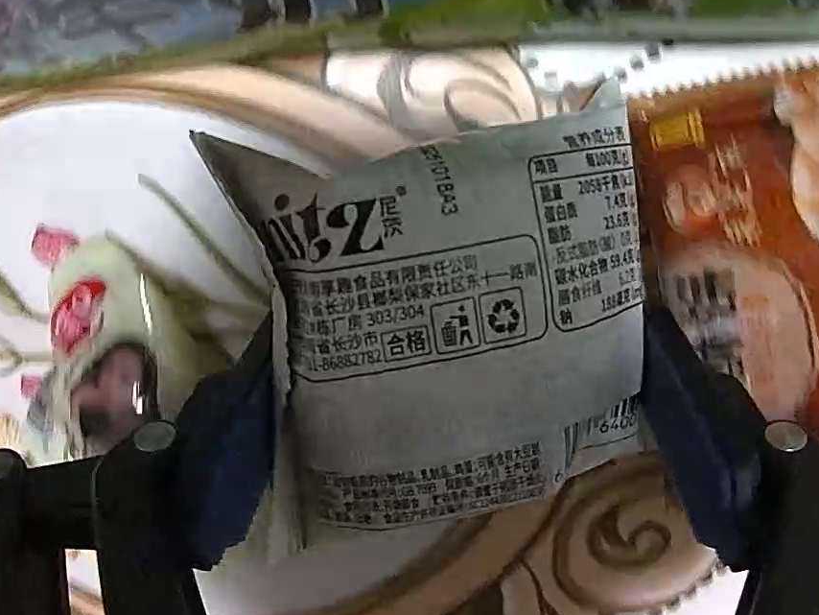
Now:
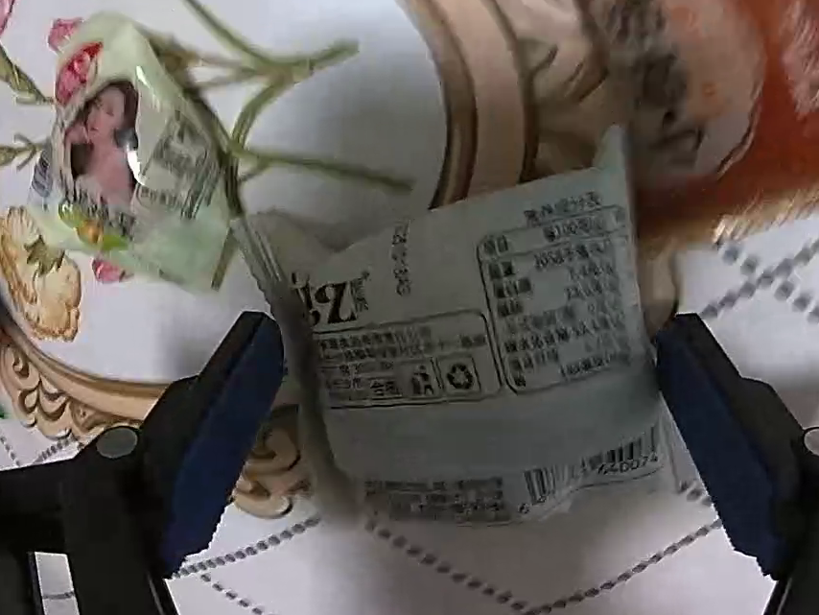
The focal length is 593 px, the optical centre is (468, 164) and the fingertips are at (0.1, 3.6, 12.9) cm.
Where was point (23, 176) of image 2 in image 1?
[7, 384]
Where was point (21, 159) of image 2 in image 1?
[4, 366]
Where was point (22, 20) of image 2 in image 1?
[0, 217]
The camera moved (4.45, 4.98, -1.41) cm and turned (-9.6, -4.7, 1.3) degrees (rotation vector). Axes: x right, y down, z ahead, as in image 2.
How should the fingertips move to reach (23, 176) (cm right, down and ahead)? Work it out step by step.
In image 1: (7, 384)
Lens distortion: too large to triangulate
Depth by eye ≈ 15.2 cm
Right of the camera ≈ -14.4 cm
Down from the camera ≈ 0.4 cm
Offset = (right, down, depth) - fingertips = (-14.4, 0.4, 15.2) - (0.1, 3.6, 12.9) = (-14.5, -3.2, 2.3) cm
Between the fingers? no
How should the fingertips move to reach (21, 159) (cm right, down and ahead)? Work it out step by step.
In image 1: (4, 366)
Lens distortion: too large to triangulate
Depth by eye ≈ 15.1 cm
Right of the camera ≈ -14.4 cm
Down from the camera ≈ -0.1 cm
Offset = (right, down, depth) - fingertips = (-14.4, -0.1, 15.1) - (0.1, 3.6, 12.9) = (-14.5, -3.7, 2.2) cm
Between the fingers? no
